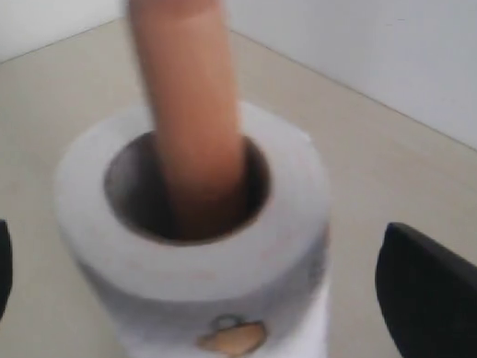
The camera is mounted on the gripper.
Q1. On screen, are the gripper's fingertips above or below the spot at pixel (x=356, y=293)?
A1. above

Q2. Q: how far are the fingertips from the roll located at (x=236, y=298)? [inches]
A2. 1.2in

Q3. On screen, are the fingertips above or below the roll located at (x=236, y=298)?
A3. above

